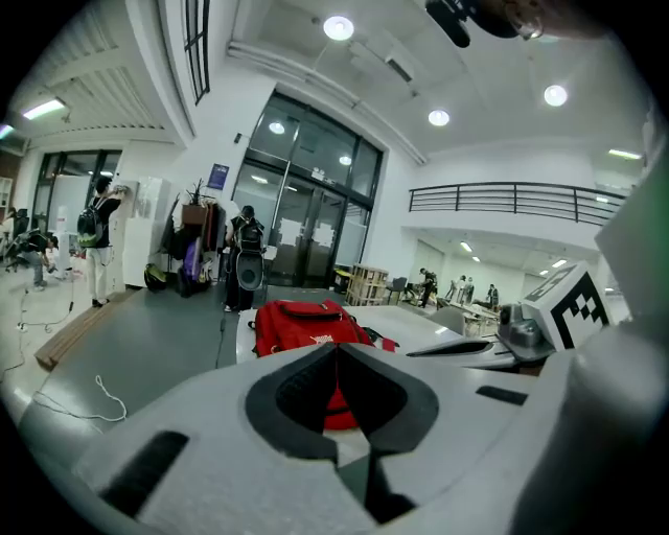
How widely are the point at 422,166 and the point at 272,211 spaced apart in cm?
498.2

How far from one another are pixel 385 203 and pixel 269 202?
3.089 meters

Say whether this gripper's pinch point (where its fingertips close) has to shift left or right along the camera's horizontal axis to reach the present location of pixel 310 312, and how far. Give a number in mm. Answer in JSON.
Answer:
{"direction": "left", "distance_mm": 79}

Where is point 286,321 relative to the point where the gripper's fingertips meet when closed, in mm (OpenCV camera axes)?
(-145, 102, 322)

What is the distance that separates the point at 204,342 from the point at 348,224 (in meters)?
3.843

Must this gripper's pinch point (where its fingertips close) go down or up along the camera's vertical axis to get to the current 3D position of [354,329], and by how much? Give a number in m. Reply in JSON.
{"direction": "down", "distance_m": 0.146}

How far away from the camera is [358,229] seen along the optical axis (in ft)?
14.127

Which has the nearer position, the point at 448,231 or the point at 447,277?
the point at 448,231

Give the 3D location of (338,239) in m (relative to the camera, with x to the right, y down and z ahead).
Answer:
(0.094, -0.705, 3.980)

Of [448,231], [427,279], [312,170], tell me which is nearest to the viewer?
[312,170]

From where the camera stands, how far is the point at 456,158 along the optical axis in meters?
3.430

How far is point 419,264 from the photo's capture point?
5874mm

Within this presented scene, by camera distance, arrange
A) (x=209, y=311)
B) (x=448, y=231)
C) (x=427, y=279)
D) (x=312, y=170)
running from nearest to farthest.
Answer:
1. (x=209, y=311)
2. (x=312, y=170)
3. (x=448, y=231)
4. (x=427, y=279)

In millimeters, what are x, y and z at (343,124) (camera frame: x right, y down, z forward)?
(238, -3804, 3354)

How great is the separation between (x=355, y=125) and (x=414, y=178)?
262.4cm

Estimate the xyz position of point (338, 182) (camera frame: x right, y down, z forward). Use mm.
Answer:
(91, -2081, 3580)

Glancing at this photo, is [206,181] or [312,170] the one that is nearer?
[206,181]

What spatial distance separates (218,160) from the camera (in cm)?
204.8

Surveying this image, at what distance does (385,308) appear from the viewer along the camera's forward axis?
1090 mm

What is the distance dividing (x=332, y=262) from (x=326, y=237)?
66.1cm

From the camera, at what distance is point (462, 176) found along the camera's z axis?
130.16 inches

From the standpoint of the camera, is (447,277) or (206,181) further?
(447,277)

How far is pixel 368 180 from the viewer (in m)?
4.202

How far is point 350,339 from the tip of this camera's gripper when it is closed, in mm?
383

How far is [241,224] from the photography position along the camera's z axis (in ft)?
5.433

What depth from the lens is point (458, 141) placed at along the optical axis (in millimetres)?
3069

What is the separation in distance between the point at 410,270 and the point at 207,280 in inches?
233.80
